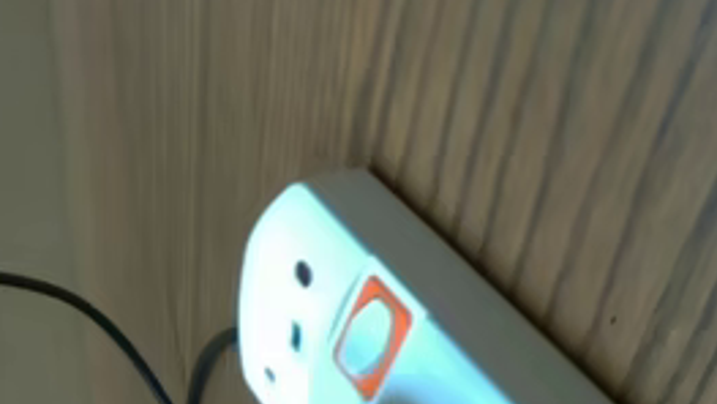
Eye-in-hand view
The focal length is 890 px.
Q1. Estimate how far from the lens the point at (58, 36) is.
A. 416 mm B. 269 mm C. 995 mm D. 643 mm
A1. A

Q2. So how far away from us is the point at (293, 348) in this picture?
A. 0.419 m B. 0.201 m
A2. B

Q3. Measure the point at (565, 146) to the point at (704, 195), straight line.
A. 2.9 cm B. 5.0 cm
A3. A

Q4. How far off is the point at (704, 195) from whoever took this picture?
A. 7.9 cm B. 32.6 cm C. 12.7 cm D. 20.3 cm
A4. C

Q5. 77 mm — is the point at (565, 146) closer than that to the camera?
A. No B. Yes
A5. A

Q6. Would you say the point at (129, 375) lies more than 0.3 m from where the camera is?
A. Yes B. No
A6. A

